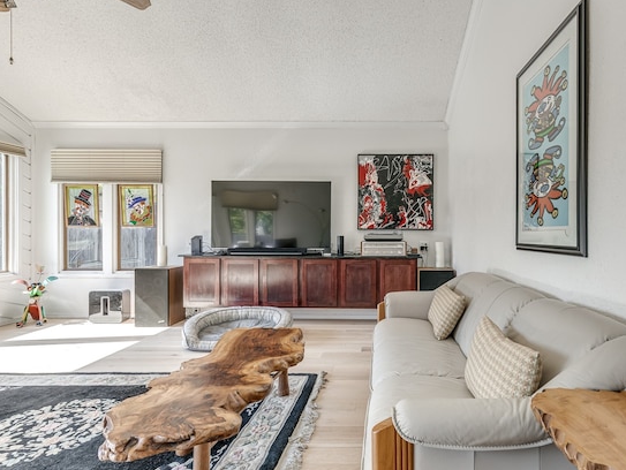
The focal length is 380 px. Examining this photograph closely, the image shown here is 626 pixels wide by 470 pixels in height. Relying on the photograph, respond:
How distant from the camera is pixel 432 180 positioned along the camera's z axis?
15.5 ft

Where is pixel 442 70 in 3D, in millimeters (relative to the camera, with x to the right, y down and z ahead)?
(1363, -1730, 3947)

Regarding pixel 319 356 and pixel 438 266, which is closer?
pixel 319 356

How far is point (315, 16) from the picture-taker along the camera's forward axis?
134 inches

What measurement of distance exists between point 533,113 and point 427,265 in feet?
9.28

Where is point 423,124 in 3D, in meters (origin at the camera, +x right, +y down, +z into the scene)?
(1.40, -1.39, 4.74)

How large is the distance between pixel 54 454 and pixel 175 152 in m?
3.83

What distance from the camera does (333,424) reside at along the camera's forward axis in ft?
7.09

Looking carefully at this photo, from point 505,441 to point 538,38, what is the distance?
7.06ft

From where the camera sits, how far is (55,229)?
5.13 meters

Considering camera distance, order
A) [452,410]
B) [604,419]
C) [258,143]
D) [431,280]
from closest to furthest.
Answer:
[604,419] → [452,410] → [431,280] → [258,143]

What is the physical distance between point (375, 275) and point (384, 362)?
2.47 m

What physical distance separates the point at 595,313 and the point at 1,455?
2.77 m

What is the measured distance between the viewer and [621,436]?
81 centimetres

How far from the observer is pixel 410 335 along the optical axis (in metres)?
2.44

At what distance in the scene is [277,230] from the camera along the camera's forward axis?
4724 mm

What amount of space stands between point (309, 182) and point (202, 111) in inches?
62.6

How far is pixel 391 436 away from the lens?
1.10 metres

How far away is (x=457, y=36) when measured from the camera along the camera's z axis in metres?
3.53

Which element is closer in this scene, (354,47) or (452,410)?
(452,410)

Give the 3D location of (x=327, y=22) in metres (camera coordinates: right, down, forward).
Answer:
(0.14, -1.93, 3.43)

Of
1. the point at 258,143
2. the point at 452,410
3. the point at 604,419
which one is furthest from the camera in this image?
the point at 258,143

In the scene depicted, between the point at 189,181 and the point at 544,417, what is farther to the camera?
the point at 189,181
